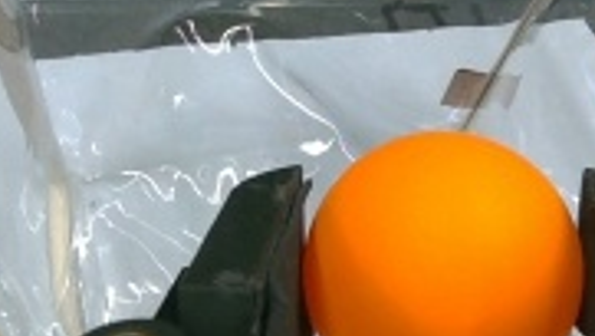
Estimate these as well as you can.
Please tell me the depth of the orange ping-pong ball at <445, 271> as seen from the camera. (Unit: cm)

8.0 cm.

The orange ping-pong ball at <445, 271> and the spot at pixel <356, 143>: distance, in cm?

~29.7 cm

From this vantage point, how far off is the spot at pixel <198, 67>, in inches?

Around 14.8 in.

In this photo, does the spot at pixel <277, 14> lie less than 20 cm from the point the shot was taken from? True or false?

false

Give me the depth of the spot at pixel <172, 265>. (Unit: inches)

Estimated at 13.2 in.

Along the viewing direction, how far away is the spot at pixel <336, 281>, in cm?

Depth: 8.8 cm.

